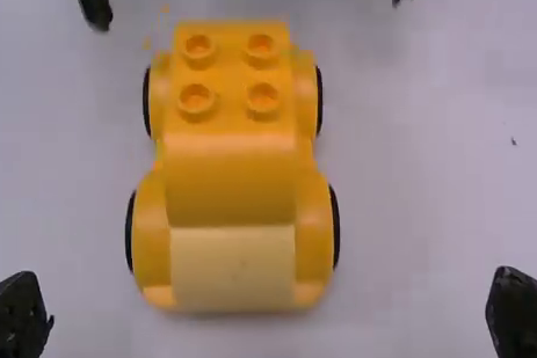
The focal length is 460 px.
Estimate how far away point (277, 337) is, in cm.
13.9
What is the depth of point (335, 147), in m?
0.175
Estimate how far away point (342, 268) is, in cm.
15.1
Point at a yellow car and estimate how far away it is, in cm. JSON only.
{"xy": [230, 172], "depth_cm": 10.9}
